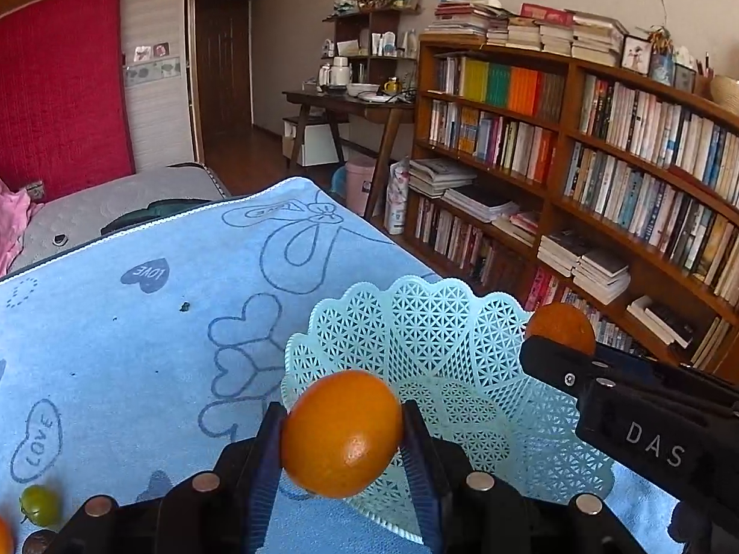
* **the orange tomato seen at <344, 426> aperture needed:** 3.4 centimeters.
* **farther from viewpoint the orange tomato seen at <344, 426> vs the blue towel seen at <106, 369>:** The blue towel.
